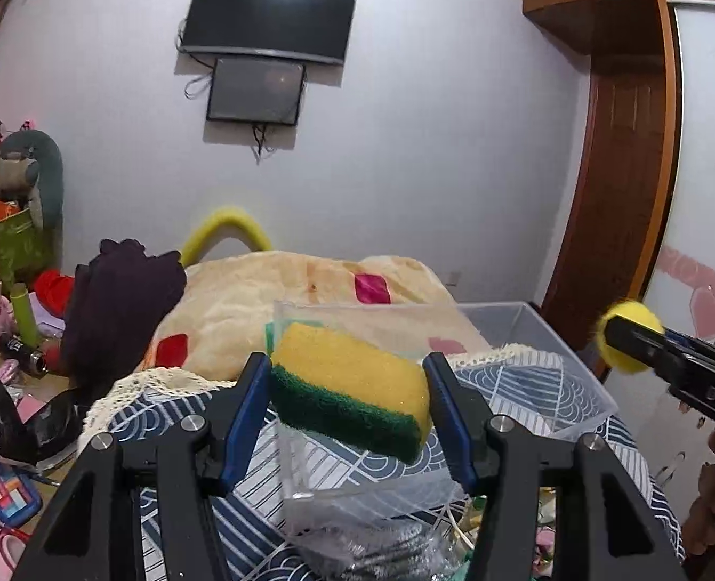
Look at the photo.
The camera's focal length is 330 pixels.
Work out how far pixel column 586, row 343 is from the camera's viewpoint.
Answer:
Pixel column 586, row 343 appears at a camera distance of 177.8 centimetres.
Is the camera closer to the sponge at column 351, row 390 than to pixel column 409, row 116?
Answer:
yep
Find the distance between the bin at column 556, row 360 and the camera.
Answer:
Looking through the camera, the bin at column 556, row 360 is about 26.7 centimetres away.
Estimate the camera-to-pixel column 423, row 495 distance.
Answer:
The camera is separated from pixel column 423, row 495 by 16.2 centimetres.
